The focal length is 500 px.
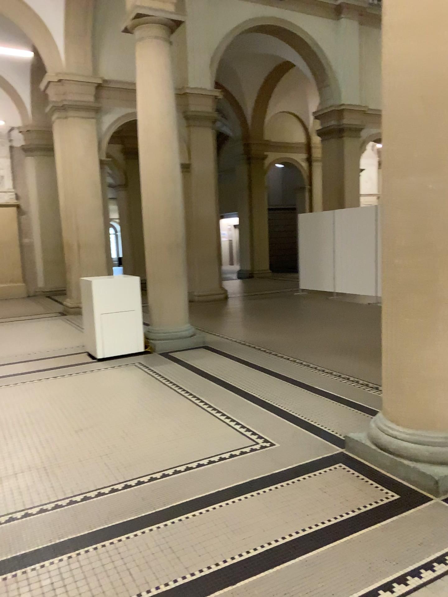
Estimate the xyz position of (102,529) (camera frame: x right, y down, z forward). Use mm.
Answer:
(-616, 1173, 2510)

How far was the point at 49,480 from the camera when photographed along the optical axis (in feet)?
10.0

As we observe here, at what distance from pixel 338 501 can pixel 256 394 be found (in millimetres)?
1859

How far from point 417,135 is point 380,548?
2086mm

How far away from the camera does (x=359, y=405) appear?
4.02m

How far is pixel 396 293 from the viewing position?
2.86 m

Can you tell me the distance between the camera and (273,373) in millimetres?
4992

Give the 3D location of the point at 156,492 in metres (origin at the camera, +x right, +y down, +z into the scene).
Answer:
(-0.39, 1.12, 2.85)

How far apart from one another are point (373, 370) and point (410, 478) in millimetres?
1956

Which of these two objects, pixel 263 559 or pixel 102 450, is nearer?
pixel 263 559

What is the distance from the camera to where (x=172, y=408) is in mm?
4238

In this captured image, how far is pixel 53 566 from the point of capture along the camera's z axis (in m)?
2.24

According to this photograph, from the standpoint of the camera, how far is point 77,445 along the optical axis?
3.55m

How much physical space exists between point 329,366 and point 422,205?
2.50 metres

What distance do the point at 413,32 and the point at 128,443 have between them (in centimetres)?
311

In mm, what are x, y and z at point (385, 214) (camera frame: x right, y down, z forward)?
(909, -467, 2828)

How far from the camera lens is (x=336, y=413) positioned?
3.92 m

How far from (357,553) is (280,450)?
1116 mm

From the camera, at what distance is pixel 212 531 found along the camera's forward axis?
7.98 feet
